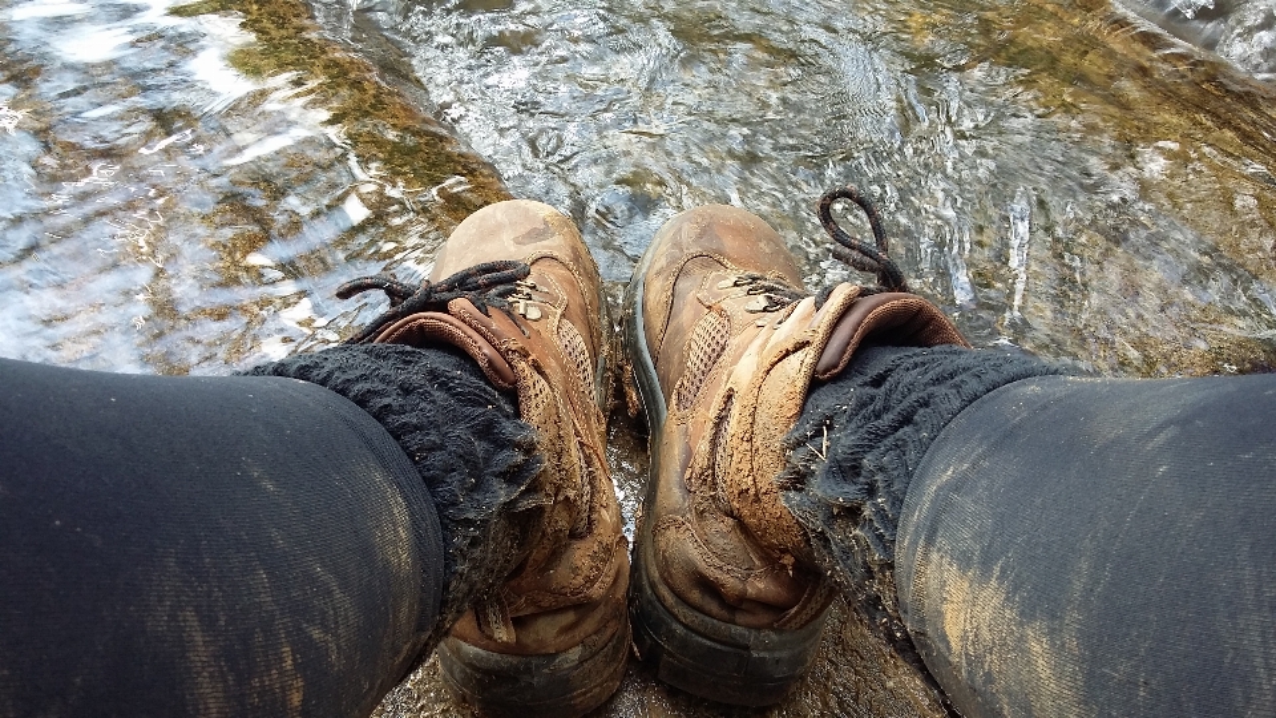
- What length does the black fleece sock cuff at pixel column 441, row 451 have?
- Roughly 4.7 inches.
- What length does the brown leather boot at pixel column 730, row 442 have?
- Roughly 11.2 inches.
- What length does the rubber sole at pixel column 679, row 622 have?
- Roughly 10.9 inches.
- I'd like to know the width of the rubber sole at pixel column 679, row 622.
- Roughly 4.4 inches.
- Give an estimate of the distance between the black fleece sock cuff at pixel column 441, row 451 and the rubber sole at pixel column 679, row 622.
- Roughly 9.5 inches.
- Give me the depth of the boot tongue at pixel column 885, row 327.
- Roughly 23.4 inches.
